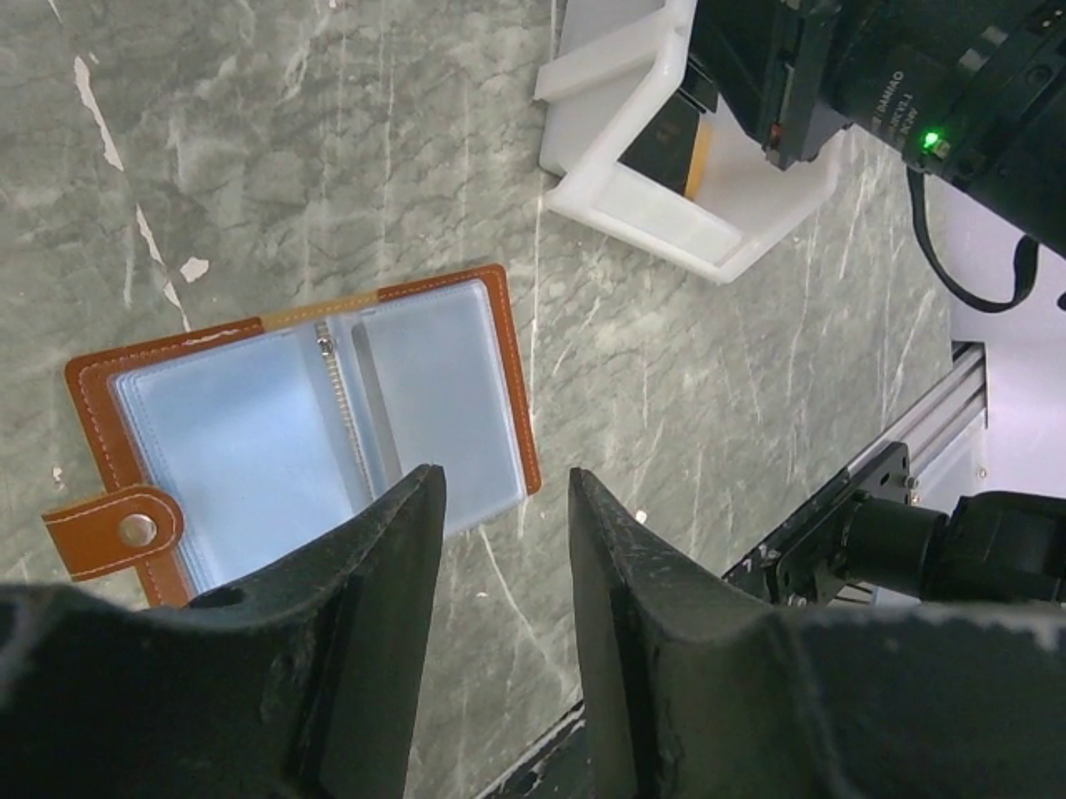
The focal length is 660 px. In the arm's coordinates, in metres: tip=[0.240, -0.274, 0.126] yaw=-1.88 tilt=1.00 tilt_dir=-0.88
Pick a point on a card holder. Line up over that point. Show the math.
Card holder: at (275, 431)
Where the gripper would land: (347, 437)
Offset right in the image ≈ -0.026 m
Offset up in the image ≈ 0.004 m
Image right, in the arm's axes = (cos(yaw), sin(yaw)) = (cos(-1.88), sin(-1.88)) = (-0.304, -0.953)
Image up, in the arm's axes = (-sin(yaw), cos(yaw)) = (0.953, -0.304)
Move = offset right · image right + offset up · image up = -0.026 · (-0.304, -0.953) + 0.004 · (0.953, -0.304) = (0.012, 0.024) m
Goal = tip + move = (0.240, -0.274) + (0.012, 0.024) = (0.252, -0.250) m
Distance to move = √(0.012² + 0.024²) = 0.027 m
Lined up already (within 0.02 m)? 0.027 ≥ 0.02, so no
